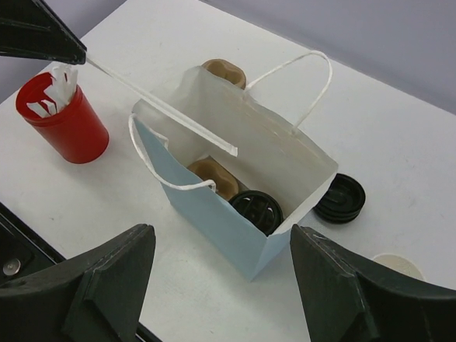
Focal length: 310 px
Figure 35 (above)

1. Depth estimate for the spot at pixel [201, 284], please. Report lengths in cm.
51.4
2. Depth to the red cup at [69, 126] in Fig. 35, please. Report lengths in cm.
52.7
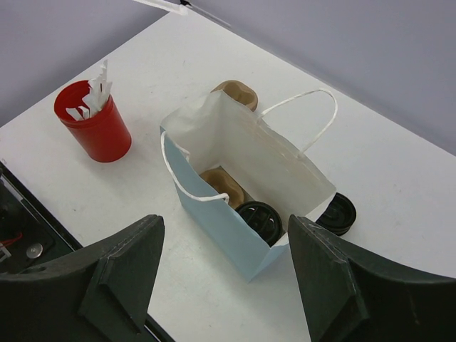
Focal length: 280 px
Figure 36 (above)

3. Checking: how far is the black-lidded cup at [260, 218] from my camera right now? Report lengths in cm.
46.2
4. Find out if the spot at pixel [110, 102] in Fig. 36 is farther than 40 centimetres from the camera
Yes
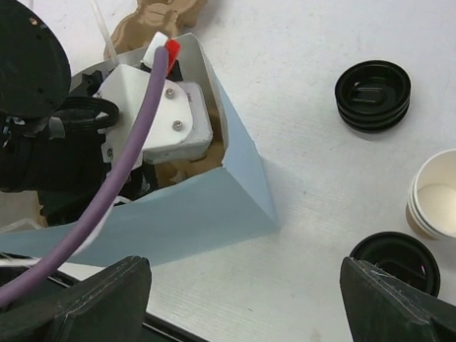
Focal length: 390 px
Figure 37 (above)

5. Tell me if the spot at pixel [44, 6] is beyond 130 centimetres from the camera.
No
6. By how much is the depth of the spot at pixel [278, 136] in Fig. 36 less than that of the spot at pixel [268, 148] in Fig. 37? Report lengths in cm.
16.9
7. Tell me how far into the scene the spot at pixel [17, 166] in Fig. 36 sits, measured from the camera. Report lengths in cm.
63.7
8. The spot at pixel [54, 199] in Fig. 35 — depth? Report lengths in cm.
58.9
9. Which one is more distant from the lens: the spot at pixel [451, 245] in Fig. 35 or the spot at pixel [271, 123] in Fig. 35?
spot at pixel [451, 245] in Fig. 35
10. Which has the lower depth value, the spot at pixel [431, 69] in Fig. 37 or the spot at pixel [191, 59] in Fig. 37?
spot at pixel [191, 59] in Fig. 37
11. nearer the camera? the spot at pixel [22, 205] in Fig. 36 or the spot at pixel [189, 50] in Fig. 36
spot at pixel [22, 205] in Fig. 36
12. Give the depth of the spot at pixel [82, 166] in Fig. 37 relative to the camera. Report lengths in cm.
25.9
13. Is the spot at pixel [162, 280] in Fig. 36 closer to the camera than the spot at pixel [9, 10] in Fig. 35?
No
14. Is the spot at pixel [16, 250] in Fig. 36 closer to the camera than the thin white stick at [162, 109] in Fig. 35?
No
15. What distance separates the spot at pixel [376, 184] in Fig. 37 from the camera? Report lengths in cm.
48.8
